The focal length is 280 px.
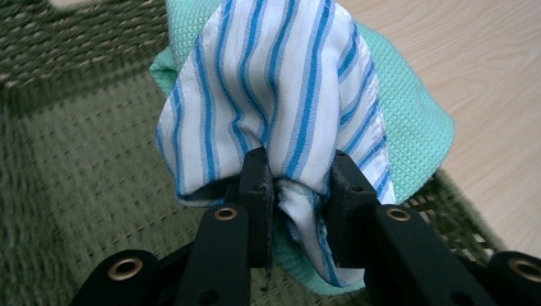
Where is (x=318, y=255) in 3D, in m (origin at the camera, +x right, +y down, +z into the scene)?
(0.015, 0.033, 0.087)

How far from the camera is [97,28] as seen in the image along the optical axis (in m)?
0.268

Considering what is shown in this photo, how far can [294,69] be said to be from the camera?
0.274 ft

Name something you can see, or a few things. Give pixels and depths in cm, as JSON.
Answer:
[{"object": "olive woven basket", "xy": [77, 166], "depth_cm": 25.5}, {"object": "bunched cloth", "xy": [281, 96], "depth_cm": 8.4}]

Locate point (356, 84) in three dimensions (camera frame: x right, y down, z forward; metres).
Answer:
(0.029, -0.022, 0.091)

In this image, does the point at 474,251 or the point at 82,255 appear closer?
the point at 474,251

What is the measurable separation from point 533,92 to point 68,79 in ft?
1.804

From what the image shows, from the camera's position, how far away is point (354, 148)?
97 millimetres

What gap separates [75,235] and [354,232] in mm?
251

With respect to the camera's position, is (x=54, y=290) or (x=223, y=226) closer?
(x=223, y=226)

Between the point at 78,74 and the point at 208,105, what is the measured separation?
0.892 ft

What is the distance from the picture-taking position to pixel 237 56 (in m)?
0.090

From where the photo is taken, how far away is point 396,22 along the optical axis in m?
0.370

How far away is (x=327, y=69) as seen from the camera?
84 mm

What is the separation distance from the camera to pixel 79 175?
253 millimetres

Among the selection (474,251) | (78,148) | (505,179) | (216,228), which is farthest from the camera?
(505,179)

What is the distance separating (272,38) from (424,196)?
0.506ft

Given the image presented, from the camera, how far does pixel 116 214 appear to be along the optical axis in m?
0.243
